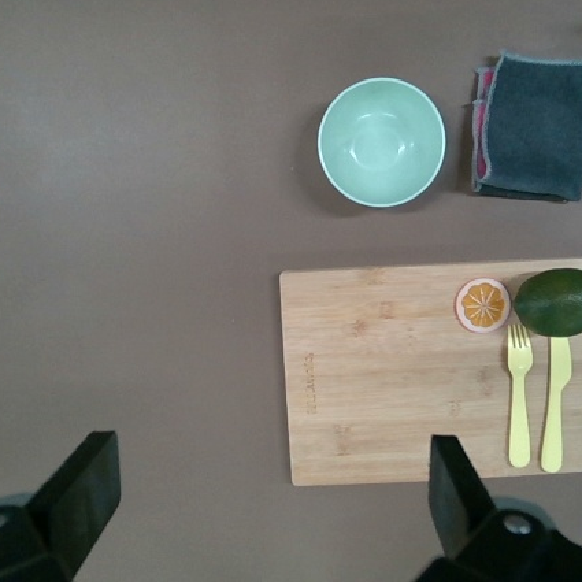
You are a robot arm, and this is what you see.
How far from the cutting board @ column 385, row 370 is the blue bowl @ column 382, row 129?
Approx. 9.9 inches
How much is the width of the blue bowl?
Approx. 4.7 inches
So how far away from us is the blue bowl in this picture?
Approx. 21.0 inches
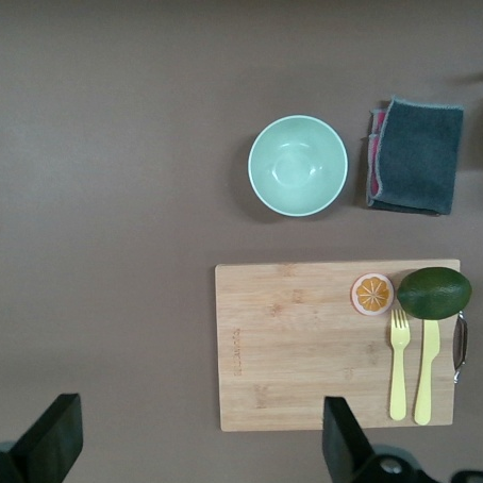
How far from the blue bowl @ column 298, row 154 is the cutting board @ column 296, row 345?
Approx. 10.1 inches
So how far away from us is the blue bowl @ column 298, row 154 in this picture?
Approx. 21.0 inches
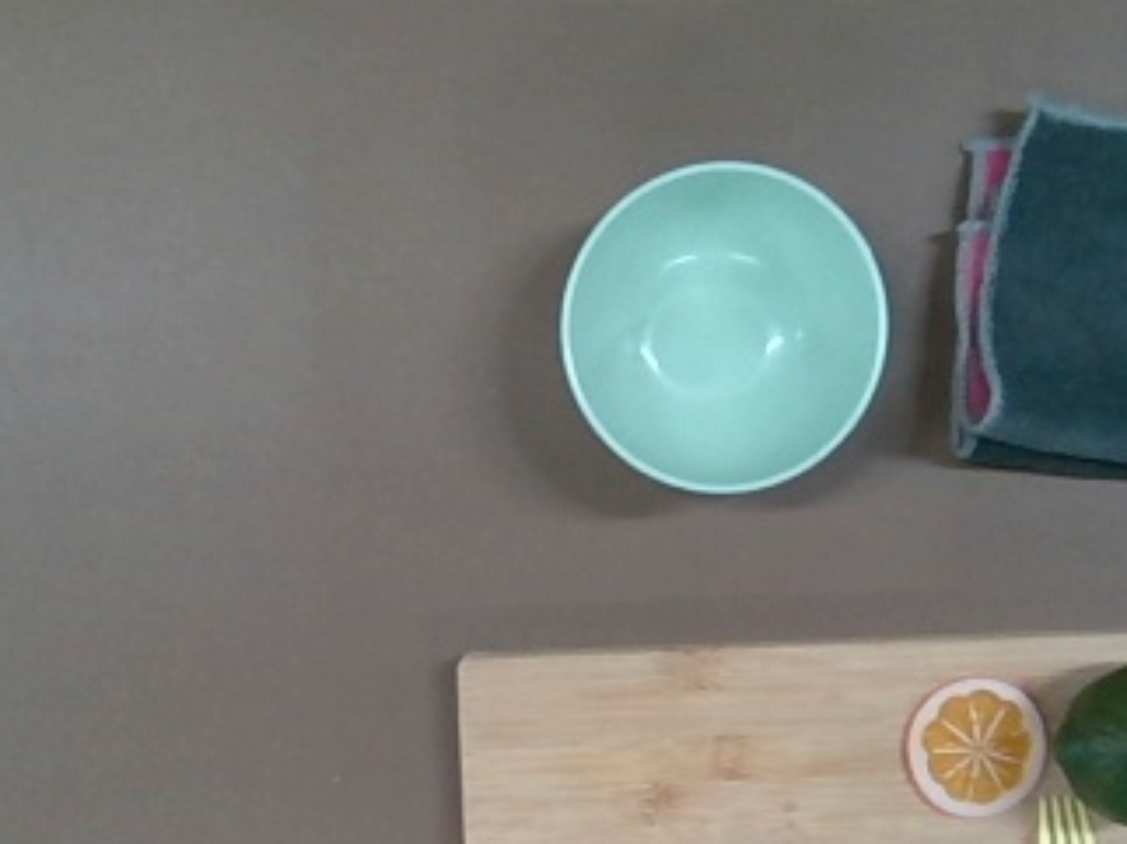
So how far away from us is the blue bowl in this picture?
Approx. 21.1 inches
